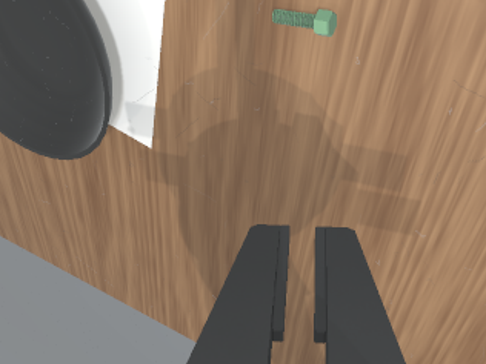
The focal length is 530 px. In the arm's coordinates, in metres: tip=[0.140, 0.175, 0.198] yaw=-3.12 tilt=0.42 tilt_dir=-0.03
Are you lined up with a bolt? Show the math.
Bolt: pixel (308, 20)
Where the gripper would land: (418, 62)
Gap right in the picture: about -0.045 m
Gap up in the picture: about 0.011 m
Picture right, in the arm's axes = (cos(yaw), sin(yaw)) = (cos(-3.12), sin(-3.12)) = (-1.000, -0.022)
Picture up, in the arm's axes = (-sin(yaw), cos(yaw)) = (0.022, -1.000)
Move = gap right * picture right + gap up * picture up = -0.045 * (-1.000, -0.022) + 0.011 * (0.022, -1.000) = (0.045, -0.010) m
Goal = tip + move = (0.140, 0.175) + (0.045, -0.010) = (0.185, 0.165) m
Distance to move = sqrt(0.045^2 + (-0.010)^2) = 0.046 m
Lined up (within 0.02 m)? 0.046 >= 0.02, so no
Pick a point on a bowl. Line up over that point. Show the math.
Bowl: pixel (9, 31)
Where the gripper would land: (418, 62)
Gap right in the picture: about -0.232 m
Gap up in the picture: about -0.034 m (measured parallel to the ground, though from here the point appears above the landing spot)
Picture right, in the arm's axes = (cos(yaw), sin(yaw)) = (cos(-3.12), sin(-3.12)) = (-1.000, -0.022)
Picture up, in the arm's axes = (-sin(yaw), cos(yaw)) = (0.022, -1.000)
Move = gap right * picture right + gap up * picture up = -0.232 * (-1.000, -0.022) + (-0.034) * (0.022, -1.000) = (0.231, 0.039) m
Goal = tip + move = (0.140, 0.175) + (0.231, 0.039) = (0.371, 0.214) m
Distance to move = sqrt(0.231^2 + 0.039^2) = 0.234 m
Lined up already (within 0.02 m)? 0.234 >= 0.02, so no
